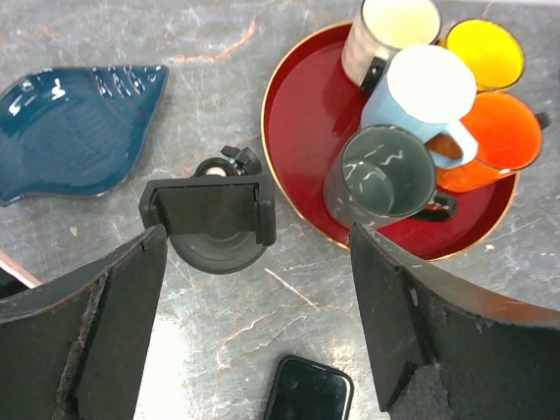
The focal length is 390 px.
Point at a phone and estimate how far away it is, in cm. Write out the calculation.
Pixel: (310, 391)
Opposite edges: (273, 387), (352, 387)
Size in the image = 352 − 273 = 79 px
True size ≈ 7.6 cm
Distance = focal length × true size / size in the image = 390 × 7.6 / 79 = 37.5 cm
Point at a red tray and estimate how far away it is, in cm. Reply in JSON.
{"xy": [312, 106], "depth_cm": 46.0}
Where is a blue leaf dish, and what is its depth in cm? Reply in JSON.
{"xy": [64, 132], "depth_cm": 40.7}
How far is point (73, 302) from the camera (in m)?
0.078
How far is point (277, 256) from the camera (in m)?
0.405
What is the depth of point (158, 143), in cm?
43.1
